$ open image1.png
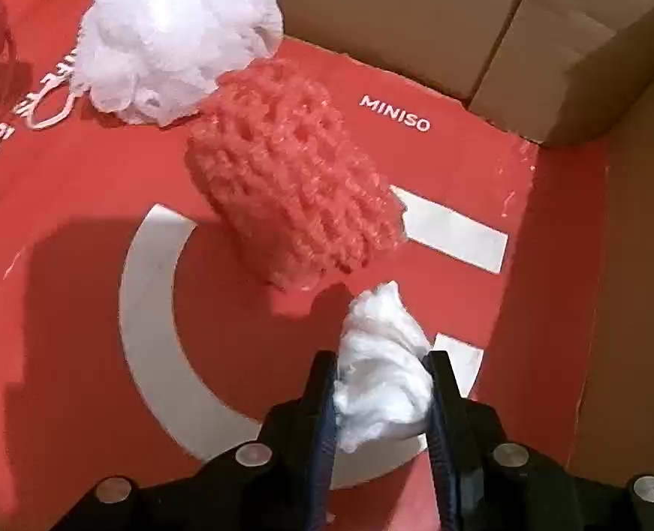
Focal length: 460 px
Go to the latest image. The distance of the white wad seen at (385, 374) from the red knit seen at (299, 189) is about 60 mm.
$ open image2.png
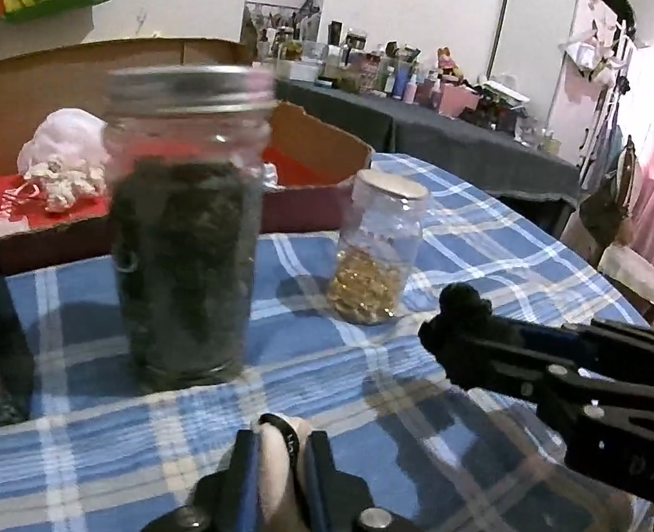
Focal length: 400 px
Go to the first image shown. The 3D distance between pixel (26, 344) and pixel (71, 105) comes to 112 mm.
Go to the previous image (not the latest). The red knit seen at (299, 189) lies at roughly 134 mm from the camera.
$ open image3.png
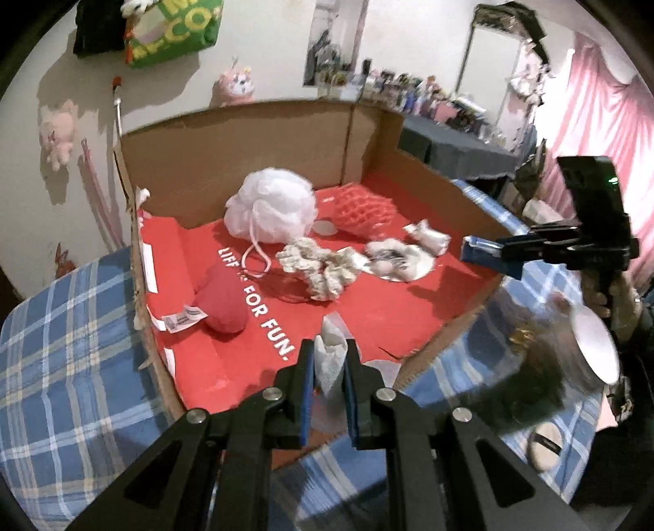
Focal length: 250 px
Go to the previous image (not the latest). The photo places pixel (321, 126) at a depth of 332 mm.
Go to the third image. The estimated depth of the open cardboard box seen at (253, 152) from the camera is 249 mm.
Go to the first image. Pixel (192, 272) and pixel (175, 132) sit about 67 mm from each other.
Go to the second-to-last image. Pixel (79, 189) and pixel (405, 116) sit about 830 mm from each other.
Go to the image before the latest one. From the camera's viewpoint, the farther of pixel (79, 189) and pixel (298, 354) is pixel (79, 189).
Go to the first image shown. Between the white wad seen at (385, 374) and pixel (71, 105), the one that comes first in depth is the white wad seen at (385, 374).
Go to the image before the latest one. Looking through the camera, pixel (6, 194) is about 281 mm away.
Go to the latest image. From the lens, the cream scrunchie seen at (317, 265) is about 210 mm away.
